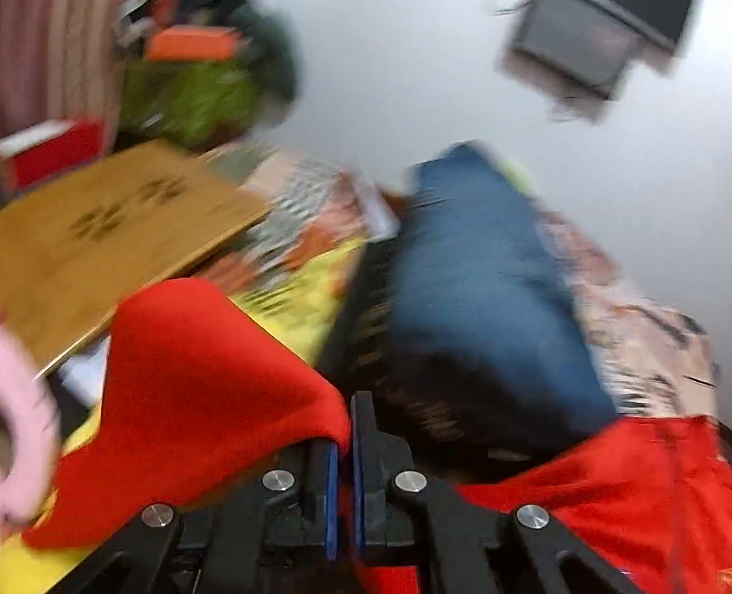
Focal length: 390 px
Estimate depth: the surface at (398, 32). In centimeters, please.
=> about 117.1 centimeters
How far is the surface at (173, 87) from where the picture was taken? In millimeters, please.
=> about 1044 millimeters
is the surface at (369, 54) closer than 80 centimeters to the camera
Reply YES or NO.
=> NO
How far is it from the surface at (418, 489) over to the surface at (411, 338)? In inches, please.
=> about 5.5 inches
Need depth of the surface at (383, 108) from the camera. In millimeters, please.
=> about 1343 millimeters
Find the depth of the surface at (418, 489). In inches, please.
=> about 2.9 inches
